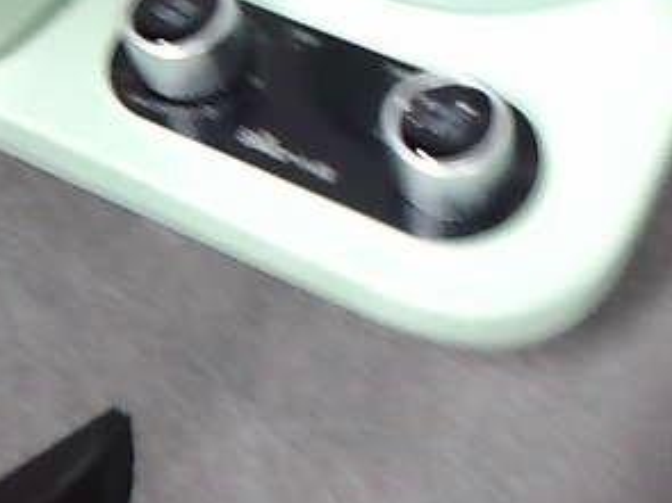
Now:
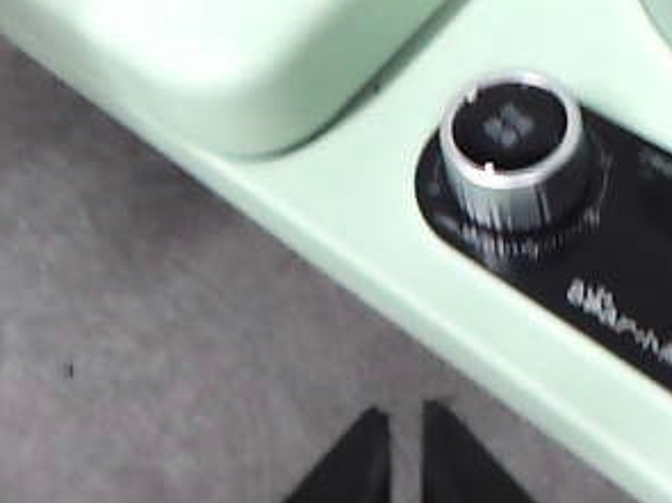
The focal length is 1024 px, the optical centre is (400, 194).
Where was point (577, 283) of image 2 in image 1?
[244, 129]
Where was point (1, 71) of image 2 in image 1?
out of view
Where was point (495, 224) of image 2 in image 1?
[177, 94]
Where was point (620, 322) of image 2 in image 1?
[283, 154]
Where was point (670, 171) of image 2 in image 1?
[314, 43]
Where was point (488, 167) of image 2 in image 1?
[162, 42]
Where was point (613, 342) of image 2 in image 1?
[281, 170]
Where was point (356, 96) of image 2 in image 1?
[49, 11]
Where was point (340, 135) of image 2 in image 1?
[37, 43]
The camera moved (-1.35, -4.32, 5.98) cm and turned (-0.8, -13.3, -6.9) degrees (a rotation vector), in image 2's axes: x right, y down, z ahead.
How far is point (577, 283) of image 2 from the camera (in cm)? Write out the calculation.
Match in image 1: (244, 129)
Lens distortion: small
With the camera's turn undone = (244, 129) rotated by (0.8, 13.3, 6.9) degrees = (492, 111)
Shift in y = 111 - 283 = -172 px
Pixels from centre = 111 - 194 = -83 px
Depth = (focal length * move down - pixels from centre * move ahead) / shift = (1024 * (-4.32) - (-83) * 5.98) / (-172) = (-4423.68 - (-496.34)) / (-172) = -3927.34 / (-172) = 22.8 cm
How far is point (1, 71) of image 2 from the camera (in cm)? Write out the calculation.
Match in image 1: out of view, so can't triangulate
Estimated depth ~ 38.9 cm
